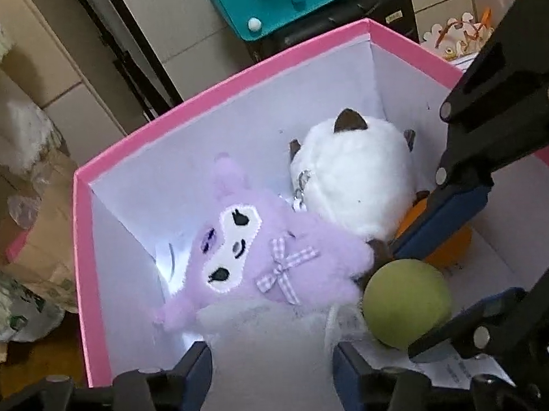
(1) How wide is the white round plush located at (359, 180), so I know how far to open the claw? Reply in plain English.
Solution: Looks like 2.9 inches.
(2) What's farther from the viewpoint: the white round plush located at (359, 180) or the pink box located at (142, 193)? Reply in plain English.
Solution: The pink box is further.
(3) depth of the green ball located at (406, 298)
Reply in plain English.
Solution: 6.3 inches, roughly.
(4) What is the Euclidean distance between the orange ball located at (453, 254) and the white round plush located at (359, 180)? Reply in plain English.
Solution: Looks like 2.7 inches.
